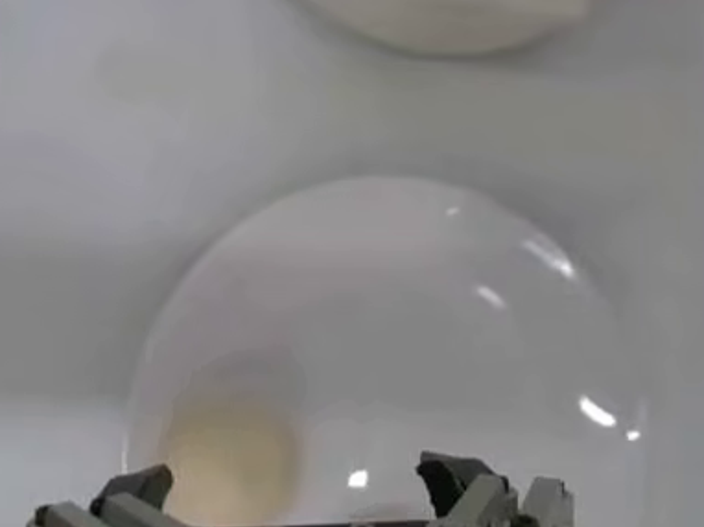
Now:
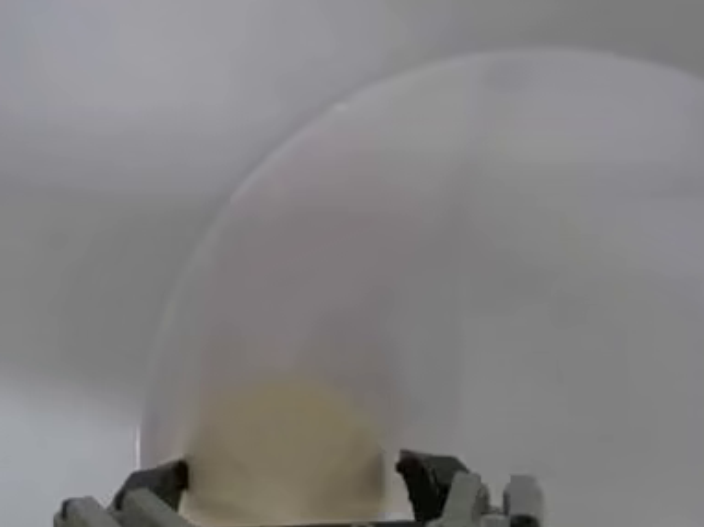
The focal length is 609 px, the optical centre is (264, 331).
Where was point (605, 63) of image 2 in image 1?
[425, 175]
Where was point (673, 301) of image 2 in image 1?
[474, 332]
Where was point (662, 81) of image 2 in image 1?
[462, 187]
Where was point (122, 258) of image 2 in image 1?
[100, 319]
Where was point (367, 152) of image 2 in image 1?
[269, 241]
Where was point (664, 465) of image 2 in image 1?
[473, 441]
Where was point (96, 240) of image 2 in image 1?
[81, 306]
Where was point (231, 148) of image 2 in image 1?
[174, 238]
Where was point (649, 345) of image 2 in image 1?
[460, 362]
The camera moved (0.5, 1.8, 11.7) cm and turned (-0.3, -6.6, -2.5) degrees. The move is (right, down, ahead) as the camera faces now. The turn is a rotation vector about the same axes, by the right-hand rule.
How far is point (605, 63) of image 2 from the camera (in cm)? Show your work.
Match in image 1: (425, 175)
Lens distortion: small
Corrected for the turn = (425, 175) rotated by (0.3, 6.6, 2.5) degrees = (510, 174)
Shift in y = 174 - 63 = 111 px
Pixels from centre = 174 - 331 = -157 px
Depth = (focal length · move down - pixels from centre · move ahead) / shift = (609 · 1.8 - (-157) · 11.7) / 111 = (1096.2 - (-1836.9)) / 111 = 2933.1 / 111 = 26.4 cm
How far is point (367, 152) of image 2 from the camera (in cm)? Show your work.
Match in image 1: (269, 241)
Lens distortion: small
Corrected for the turn = (269, 241) rotated by (0.3, 6.6, 2.5) degrees = (344, 239)
Shift in y = 239 - 152 = 87 px
Pixels from centre = 239 - 331 = -92 px
Depth = (focal length · move down - pixels from centre · move ahead) / shift = (609 · 1.8 - (-92) · 11.7) / 87 = (1096.2 - (-1076.4)) / 87 = 2172.6 / 87 = 25.0 cm
